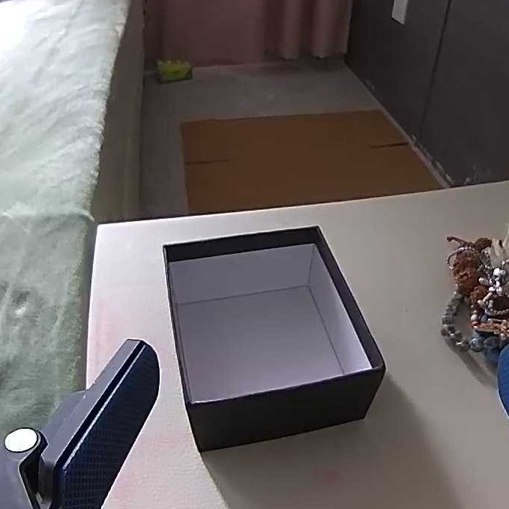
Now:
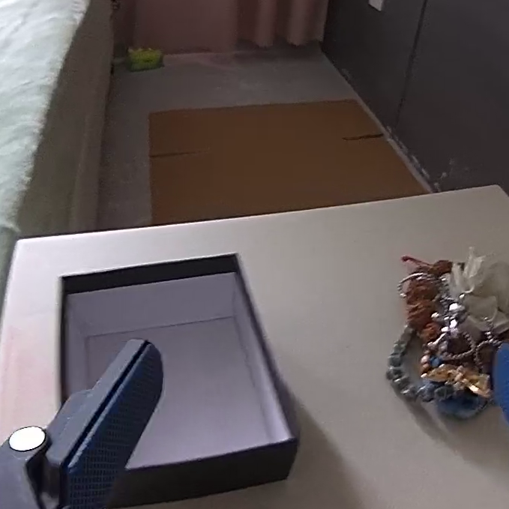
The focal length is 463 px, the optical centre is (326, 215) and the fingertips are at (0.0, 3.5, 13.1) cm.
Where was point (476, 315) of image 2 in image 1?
out of view
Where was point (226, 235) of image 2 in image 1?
[294, 218]
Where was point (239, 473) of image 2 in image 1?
[326, 405]
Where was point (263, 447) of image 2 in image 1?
[351, 376]
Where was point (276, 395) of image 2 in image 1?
[357, 336]
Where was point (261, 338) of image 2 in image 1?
[342, 293]
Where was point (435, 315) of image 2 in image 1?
[481, 279]
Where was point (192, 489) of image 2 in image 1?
[279, 427]
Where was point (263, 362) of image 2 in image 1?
[344, 311]
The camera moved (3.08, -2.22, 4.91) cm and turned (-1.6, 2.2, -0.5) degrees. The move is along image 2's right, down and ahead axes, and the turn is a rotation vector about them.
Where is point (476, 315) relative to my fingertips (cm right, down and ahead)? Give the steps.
Match in image 1: out of view, so can't triangulate
Estimated depth ≈ 27.7 cm
Right of the camera ≈ 9.5 cm
Down from the camera ≈ 6.3 cm
Offset = (right, down, depth) − fingertips = (9.5, 6.3, 27.7) − (0.0, 3.5, 13.1) = (9.5, 2.8, 14.6) cm
Between the fingers? no
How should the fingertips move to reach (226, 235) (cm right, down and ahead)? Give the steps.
Match in image 1: (294, 218)
Lens distortion: small
Corrected for the turn = (294, 218) rotated by (1.6, -2.2, 0.5) degrees = (276, 205)
Parallax in x = 276 − 226 = 50 px
Pixels from centre = 276 − 326 = -50 px
Depth = (focal length × move right − pixels from centre × move ahead) / parallax = (463 × 3.08 − (-50) × 4.91) / 50 = (1426.04 − (-245.5)) / 50 = 1671.54 / 50 = 33.4 cm
Right of the camera ≈ -7.4 cm
Down from the camera ≈ 1.5 cm
Offset = (right, down, depth) − fingertips = (-7.4, 1.5, 33.4) − (0.0, 3.5, 13.1) = (-7.4, -2.0, 20.3) cm
Between the fingers? no
